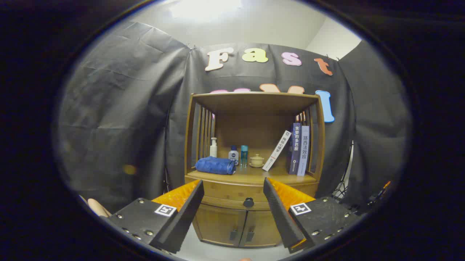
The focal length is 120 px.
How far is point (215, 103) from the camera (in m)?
0.591
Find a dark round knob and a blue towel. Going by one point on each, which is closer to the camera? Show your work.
Dark round knob: pixel (249, 200), depth ≈ 35.0 cm
Blue towel: pixel (210, 164), depth ≈ 50.5 cm
Depths: 35.0 < 50.5
Answer: dark round knob
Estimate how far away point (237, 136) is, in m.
0.806
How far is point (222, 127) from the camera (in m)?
0.830
